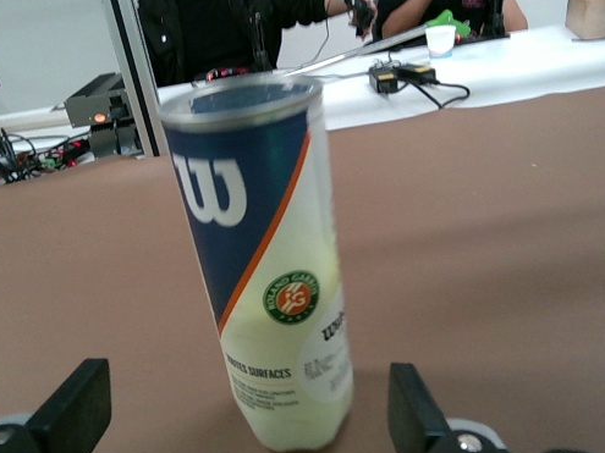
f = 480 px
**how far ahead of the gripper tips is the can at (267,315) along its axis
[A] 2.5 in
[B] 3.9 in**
[A] 2.5 in

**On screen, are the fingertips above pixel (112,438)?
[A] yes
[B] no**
[A] yes

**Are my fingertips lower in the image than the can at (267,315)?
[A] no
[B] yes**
[B] yes

